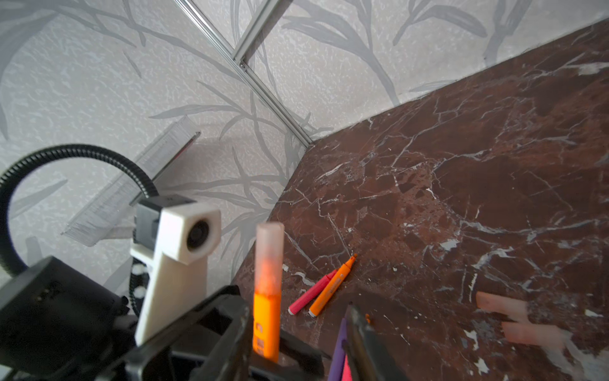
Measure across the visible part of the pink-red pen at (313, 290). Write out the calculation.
Real size ~ 11.5 cm
Opposite edges: (289, 312), (336, 271)
Apparent size = sqrt((336 - 289)**2 + (312 - 271)**2) = 62 px
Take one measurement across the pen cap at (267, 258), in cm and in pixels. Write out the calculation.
Real size ~ 1.4 cm
Opposite edges: (254, 258), (282, 259)
Apparent size = sqrt((282 - 254)**2 + (259 - 258)**2) = 28 px
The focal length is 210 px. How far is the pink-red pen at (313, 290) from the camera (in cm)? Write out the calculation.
Depth = focal length * real size / apparent size = 210 * 11.5 / 62 = 39.0 cm
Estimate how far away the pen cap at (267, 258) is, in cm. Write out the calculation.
Depth = focal length * real size / apparent size = 210 * 1.4 / 28 = 10.5 cm
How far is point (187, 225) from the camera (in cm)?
12.6
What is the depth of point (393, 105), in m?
0.599
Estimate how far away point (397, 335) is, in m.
0.265
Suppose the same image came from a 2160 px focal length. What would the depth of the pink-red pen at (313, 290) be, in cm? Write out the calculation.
Depth = focal length * real size / apparent size = 2160 * 11.5 / 62 = 400.6 cm
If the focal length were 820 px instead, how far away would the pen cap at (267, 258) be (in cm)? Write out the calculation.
Depth = focal length * real size / apparent size = 820 * 1.4 / 28 = 41.0 cm
